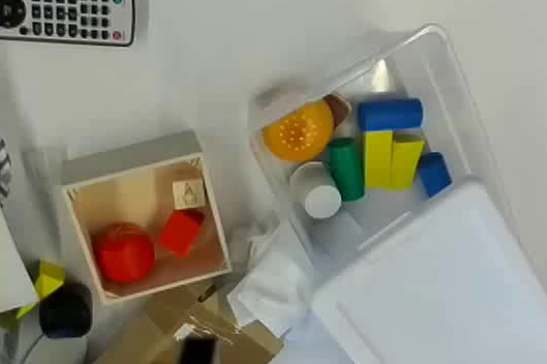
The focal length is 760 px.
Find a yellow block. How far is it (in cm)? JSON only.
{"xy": [375, 138], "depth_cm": 75.3}
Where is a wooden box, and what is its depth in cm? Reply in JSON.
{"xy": [118, 184], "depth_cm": 73.5}
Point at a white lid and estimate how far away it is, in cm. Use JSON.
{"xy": [434, 310], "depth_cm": 72.8}
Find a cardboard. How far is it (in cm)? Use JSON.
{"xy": [186, 310], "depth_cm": 79.9}
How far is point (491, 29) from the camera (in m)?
0.754
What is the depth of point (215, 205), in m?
0.726
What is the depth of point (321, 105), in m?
0.737
